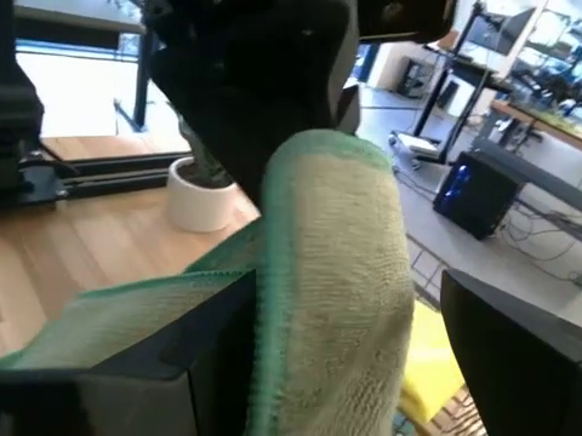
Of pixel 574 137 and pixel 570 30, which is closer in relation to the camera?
pixel 574 137

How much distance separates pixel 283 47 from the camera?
13.3cm

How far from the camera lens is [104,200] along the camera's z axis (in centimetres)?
59.2

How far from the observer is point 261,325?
87 mm

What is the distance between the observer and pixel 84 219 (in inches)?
21.48

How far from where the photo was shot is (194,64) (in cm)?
13.6

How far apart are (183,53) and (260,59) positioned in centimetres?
2.6

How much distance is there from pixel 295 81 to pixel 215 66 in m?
0.027

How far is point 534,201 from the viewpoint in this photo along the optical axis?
3.139m

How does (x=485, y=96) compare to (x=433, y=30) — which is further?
(x=485, y=96)

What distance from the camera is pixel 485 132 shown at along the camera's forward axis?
3.137 m

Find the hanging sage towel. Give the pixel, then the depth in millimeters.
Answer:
(332,267), 89 millimeters

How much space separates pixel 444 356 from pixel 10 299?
0.437 meters

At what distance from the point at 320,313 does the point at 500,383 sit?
38mm

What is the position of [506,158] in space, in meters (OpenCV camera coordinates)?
(1.611, -0.449, 2.824)

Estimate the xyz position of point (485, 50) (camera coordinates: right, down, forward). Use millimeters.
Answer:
(1644, -1419, 3196)

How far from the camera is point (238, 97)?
13.8 centimetres

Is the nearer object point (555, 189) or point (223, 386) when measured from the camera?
point (223, 386)
